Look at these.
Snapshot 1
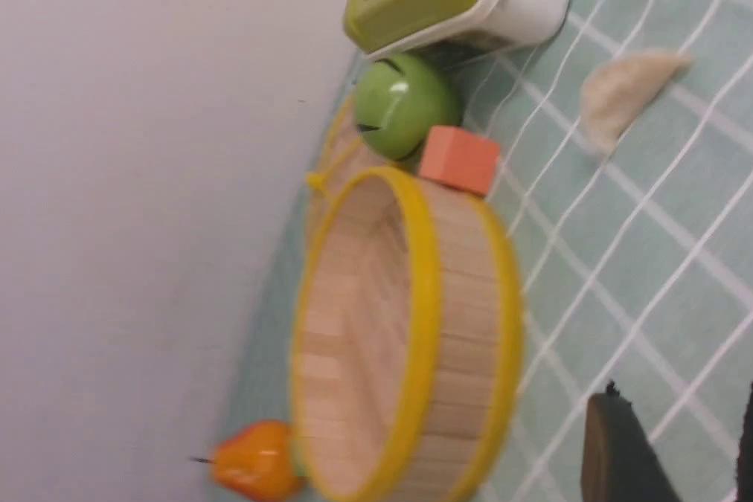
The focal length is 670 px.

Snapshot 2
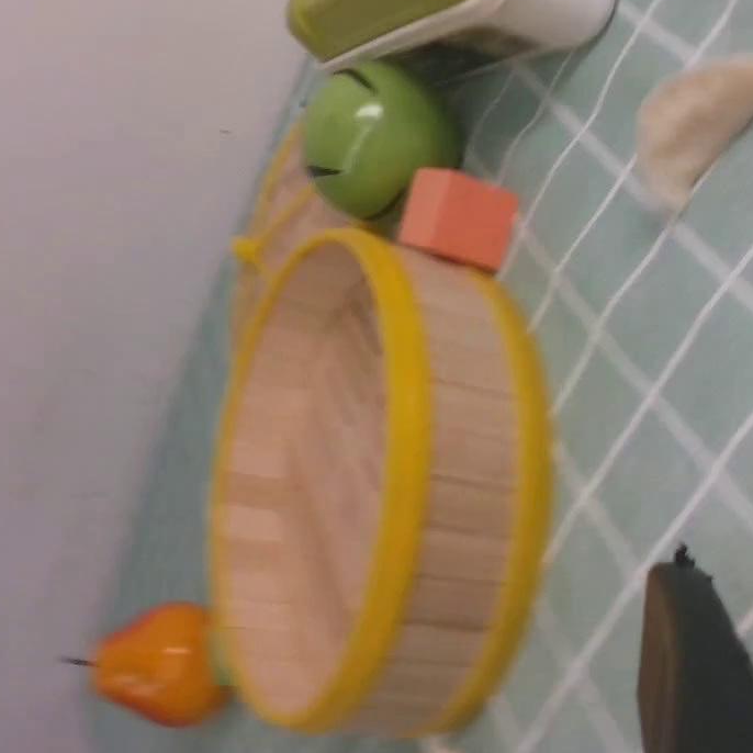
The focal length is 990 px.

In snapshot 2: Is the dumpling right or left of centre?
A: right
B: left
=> A: right
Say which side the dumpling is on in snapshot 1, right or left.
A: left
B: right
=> B: right
